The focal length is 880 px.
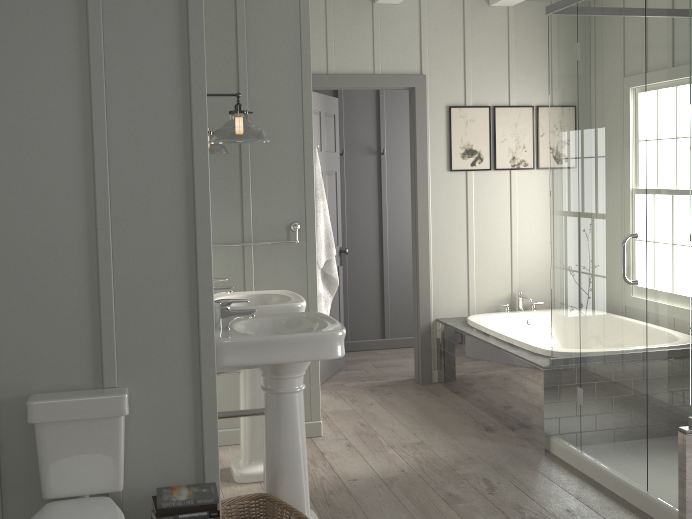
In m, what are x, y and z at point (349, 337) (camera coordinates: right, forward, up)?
(0.03, 7.58, -0.67)

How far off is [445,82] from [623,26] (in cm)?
240

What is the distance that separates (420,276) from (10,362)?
366 centimetres

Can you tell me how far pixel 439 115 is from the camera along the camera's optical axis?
6234mm

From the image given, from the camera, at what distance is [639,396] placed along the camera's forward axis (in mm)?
3938

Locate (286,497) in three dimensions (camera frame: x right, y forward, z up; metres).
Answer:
(-0.24, 3.65, -0.97)

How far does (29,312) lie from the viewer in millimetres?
3026

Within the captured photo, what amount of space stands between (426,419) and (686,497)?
2080 mm

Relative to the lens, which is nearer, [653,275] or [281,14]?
[653,275]

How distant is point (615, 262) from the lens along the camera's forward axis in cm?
407

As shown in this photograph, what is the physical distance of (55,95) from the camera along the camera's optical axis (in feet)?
9.79

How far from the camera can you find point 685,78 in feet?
11.4

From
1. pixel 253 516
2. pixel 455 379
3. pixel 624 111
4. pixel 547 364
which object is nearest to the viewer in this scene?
pixel 253 516

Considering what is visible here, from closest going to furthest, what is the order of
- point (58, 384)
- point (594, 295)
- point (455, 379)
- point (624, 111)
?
1. point (58, 384)
2. point (624, 111)
3. point (594, 295)
4. point (455, 379)

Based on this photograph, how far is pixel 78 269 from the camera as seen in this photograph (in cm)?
305

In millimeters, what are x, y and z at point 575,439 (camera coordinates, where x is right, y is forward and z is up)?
(1168, 4537, -915)

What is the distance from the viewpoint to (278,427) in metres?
3.63

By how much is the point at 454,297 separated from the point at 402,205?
1451mm

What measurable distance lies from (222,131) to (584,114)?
195 centimetres

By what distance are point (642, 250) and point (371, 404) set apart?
8.16 ft

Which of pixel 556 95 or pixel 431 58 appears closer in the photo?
pixel 556 95

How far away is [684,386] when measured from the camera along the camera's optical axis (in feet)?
11.8
